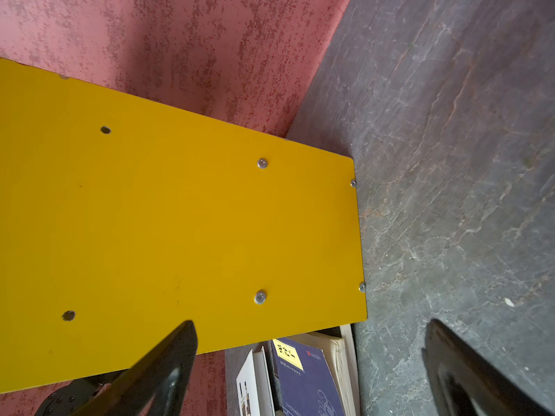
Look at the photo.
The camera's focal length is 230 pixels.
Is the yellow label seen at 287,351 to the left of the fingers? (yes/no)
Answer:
Yes
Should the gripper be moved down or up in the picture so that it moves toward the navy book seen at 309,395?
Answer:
Down
